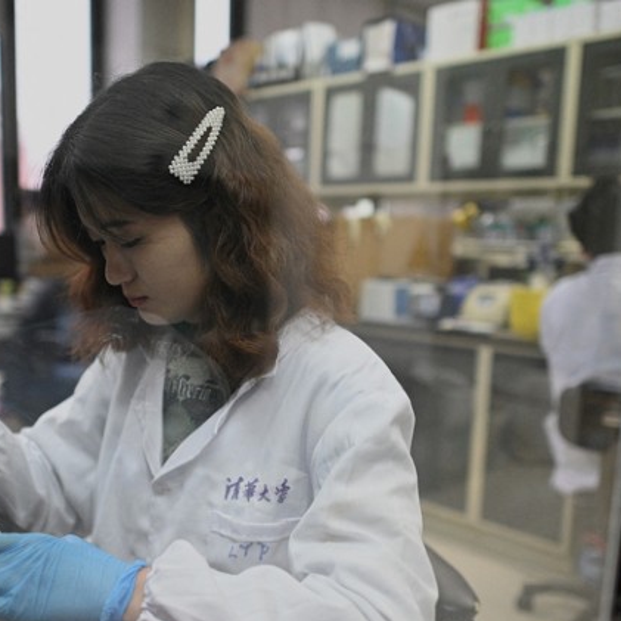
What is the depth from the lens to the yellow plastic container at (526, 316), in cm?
297.3
